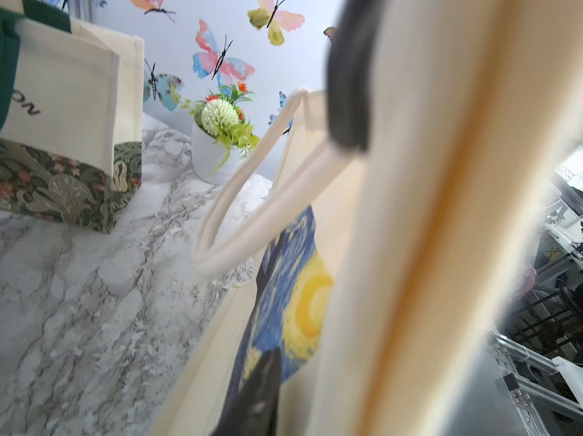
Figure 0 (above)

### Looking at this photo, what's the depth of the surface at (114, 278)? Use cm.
37.1 cm

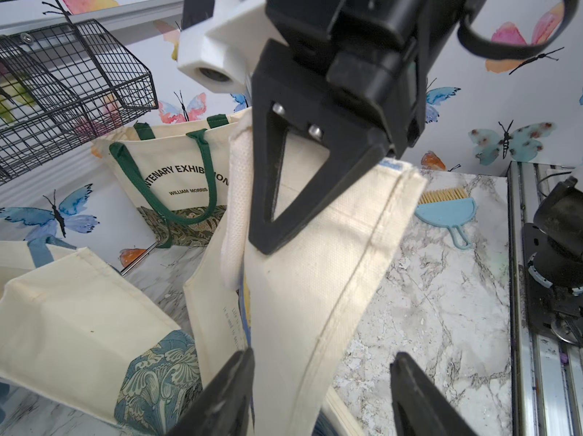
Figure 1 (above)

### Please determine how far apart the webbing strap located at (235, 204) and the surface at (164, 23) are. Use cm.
64.3 cm

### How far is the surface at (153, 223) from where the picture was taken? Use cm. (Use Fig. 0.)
45.6 cm

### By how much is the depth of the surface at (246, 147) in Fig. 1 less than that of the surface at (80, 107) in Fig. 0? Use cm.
18.2 cm

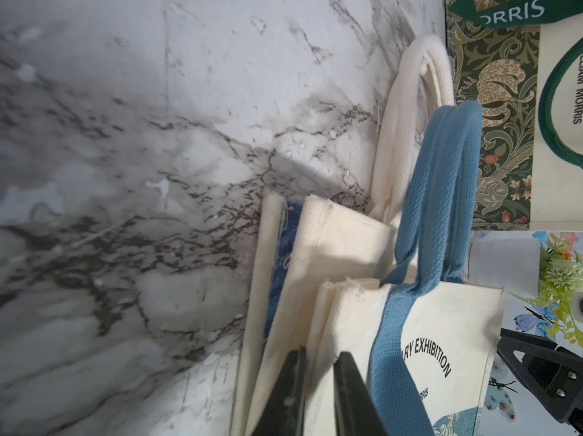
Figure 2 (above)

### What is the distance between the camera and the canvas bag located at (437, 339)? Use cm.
18.0 cm

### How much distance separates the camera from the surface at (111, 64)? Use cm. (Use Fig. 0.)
28.9 cm

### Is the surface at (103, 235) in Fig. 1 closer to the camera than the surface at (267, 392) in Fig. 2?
no

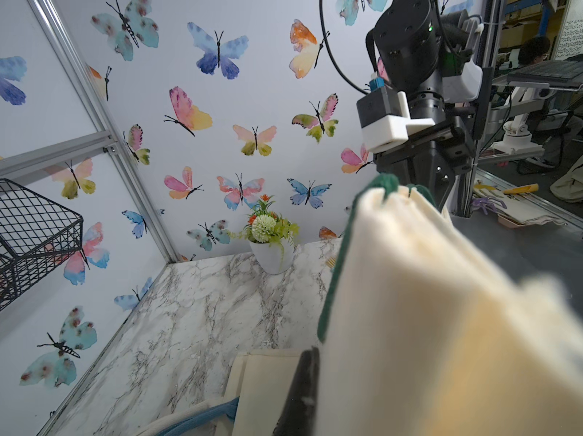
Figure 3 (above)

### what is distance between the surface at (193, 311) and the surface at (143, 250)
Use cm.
28.0 cm

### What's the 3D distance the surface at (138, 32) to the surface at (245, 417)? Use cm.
81.3 cm

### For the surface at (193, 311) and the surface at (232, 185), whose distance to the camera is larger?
the surface at (232, 185)

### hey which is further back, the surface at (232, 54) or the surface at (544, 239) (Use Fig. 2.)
the surface at (544, 239)

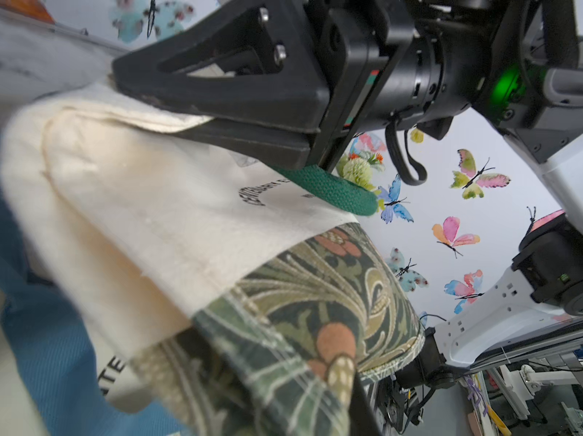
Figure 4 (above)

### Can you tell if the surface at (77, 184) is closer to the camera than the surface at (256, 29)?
yes

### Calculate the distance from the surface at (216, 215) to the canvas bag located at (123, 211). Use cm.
2.4 cm

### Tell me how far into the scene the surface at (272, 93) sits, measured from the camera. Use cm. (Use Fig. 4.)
8.3 cm

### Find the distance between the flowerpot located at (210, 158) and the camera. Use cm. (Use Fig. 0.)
52.4 cm

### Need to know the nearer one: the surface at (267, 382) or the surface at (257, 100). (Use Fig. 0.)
the surface at (267, 382)

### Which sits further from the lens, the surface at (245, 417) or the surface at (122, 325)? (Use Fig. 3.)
the surface at (122, 325)

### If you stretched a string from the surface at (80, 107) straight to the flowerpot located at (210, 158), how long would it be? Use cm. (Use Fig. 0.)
22.8 cm

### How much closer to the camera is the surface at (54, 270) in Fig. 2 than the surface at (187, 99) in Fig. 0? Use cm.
60.5 cm

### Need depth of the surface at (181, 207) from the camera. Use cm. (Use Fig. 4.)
8.0 cm

